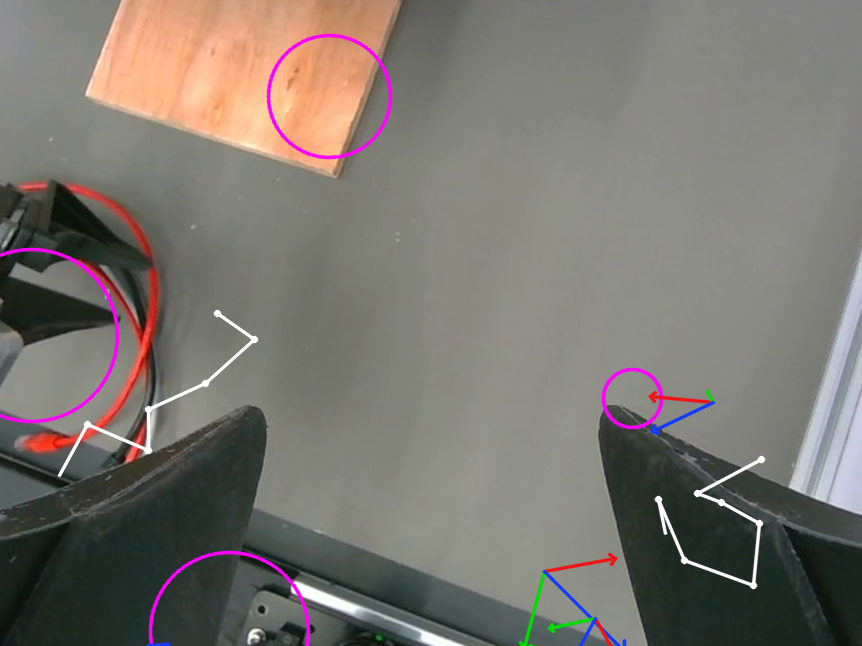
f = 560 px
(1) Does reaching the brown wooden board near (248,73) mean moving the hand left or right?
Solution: left
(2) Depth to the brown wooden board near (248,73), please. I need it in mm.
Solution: roughly 452 millimeters
